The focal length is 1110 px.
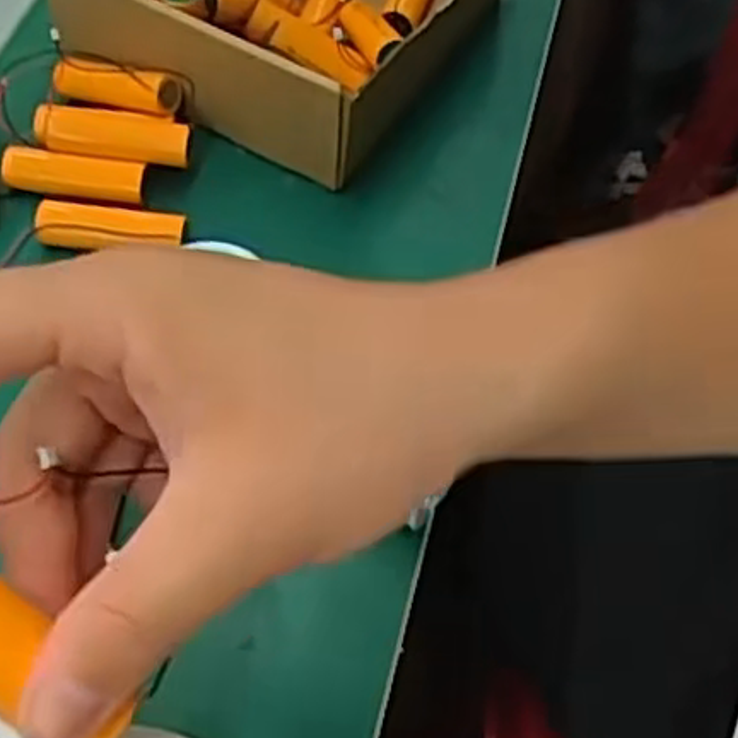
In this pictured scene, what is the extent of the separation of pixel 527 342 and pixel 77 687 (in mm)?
126

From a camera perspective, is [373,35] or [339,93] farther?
[373,35]

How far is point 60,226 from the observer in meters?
0.528

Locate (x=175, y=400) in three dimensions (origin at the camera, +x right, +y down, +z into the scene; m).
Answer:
(-0.042, 0.007, 0.238)

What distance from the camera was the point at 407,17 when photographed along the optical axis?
2.003ft

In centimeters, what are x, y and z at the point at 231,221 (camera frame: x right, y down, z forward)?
(-6.9, -7.5, 55.3)

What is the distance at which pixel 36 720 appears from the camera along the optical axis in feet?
0.767

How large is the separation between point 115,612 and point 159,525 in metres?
0.020

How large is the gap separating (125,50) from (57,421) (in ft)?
1.132

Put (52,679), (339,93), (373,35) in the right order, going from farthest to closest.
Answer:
(373,35)
(339,93)
(52,679)

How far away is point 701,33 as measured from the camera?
4.968ft

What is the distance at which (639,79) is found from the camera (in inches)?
61.72

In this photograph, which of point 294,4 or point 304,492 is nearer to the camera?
point 304,492

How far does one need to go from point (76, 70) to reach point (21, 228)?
8.8 centimetres

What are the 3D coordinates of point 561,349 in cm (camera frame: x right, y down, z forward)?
(4.7, -0.5, 27.1)

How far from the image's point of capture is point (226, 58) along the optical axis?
1.735 feet

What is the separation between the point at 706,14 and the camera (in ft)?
4.886

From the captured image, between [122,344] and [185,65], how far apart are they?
0.341 metres

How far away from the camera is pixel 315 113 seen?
53.0 cm

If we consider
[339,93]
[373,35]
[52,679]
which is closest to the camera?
[52,679]

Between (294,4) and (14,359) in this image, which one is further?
(294,4)

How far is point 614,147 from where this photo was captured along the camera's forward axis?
166.3 cm
